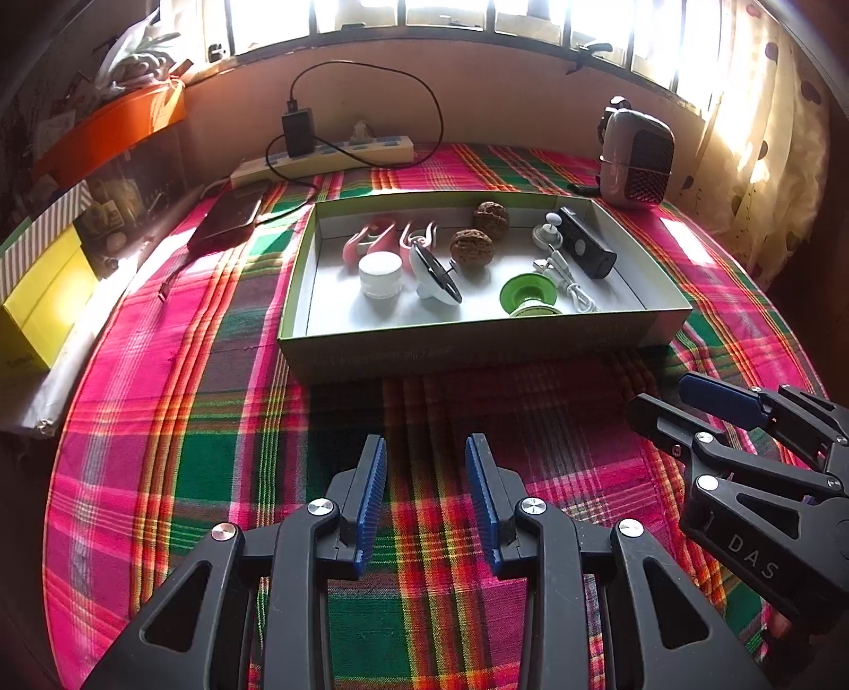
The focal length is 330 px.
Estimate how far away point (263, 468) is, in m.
0.133
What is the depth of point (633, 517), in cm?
11.6
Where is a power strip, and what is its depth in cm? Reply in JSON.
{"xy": [387, 149], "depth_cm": 35.9}
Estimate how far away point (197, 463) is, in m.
0.131
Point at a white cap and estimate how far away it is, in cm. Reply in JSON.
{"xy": [381, 267], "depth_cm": 18.9}
